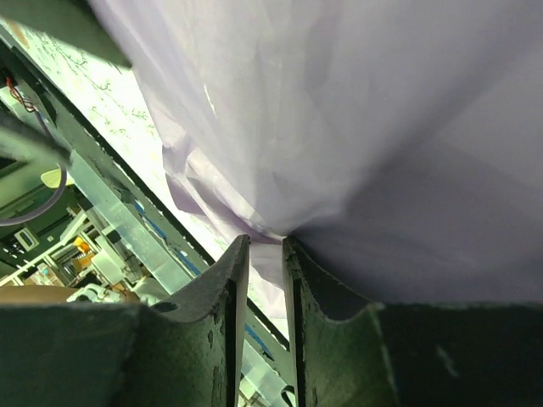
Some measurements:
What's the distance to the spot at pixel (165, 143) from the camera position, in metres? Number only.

0.163

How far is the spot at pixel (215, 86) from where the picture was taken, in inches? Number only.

4.2

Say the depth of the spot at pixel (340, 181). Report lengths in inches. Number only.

3.7

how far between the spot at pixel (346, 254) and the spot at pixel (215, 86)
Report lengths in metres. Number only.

0.073

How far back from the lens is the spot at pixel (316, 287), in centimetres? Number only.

8.8

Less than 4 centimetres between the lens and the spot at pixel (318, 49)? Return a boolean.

false

